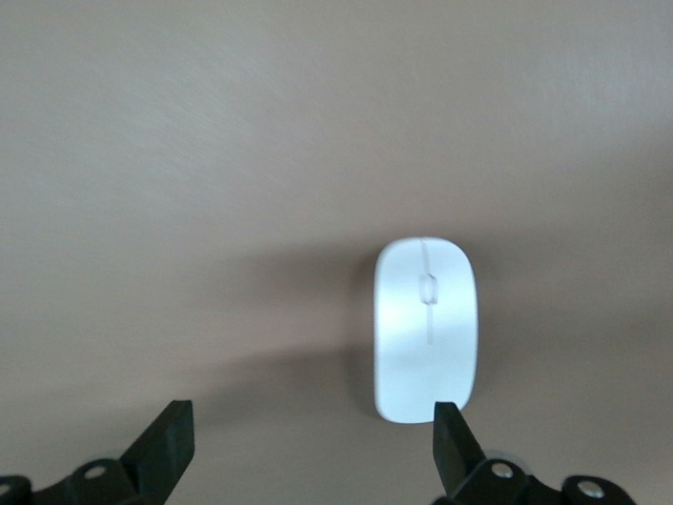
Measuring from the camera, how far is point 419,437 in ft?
0.855

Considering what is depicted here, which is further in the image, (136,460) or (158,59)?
(158,59)

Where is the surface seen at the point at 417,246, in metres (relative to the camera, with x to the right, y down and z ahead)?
(0.043, -0.006, 0.224)

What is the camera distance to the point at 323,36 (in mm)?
211

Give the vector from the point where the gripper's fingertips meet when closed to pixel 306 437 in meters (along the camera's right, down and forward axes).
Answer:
(-0.010, 0.049, 0.088)

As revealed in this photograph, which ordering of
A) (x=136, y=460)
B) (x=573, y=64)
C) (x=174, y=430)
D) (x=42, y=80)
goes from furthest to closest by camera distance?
(x=573, y=64) > (x=42, y=80) > (x=174, y=430) > (x=136, y=460)

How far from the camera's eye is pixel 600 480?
0.096 m

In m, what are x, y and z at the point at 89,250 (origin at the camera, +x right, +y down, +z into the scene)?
(-0.134, -0.003, 0.217)

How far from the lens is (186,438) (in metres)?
0.145

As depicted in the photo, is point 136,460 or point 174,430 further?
point 174,430

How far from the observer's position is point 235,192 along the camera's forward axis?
0.220m

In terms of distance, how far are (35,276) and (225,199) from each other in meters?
0.110

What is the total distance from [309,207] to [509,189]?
4.61 inches

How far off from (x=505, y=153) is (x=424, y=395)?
0.484 feet

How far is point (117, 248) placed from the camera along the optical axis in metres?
0.219

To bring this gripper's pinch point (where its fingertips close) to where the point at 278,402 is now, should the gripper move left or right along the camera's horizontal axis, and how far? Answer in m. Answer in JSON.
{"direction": "left", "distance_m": 0.027}

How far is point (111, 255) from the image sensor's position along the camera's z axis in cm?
21.9

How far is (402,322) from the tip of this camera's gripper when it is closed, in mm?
81

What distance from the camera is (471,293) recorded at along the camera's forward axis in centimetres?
22.9

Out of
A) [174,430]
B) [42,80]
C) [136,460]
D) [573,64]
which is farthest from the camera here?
[573,64]

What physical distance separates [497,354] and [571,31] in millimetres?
192

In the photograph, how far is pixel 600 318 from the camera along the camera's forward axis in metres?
0.260

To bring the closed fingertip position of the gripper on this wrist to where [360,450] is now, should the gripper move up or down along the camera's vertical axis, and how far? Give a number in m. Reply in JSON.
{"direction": "down", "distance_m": 0.061}

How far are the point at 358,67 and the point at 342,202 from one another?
0.072 meters

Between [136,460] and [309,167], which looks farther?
[309,167]

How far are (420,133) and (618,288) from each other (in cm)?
16.3

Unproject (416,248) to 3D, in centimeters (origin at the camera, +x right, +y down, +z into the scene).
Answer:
(4.2, -0.5, 22.4)
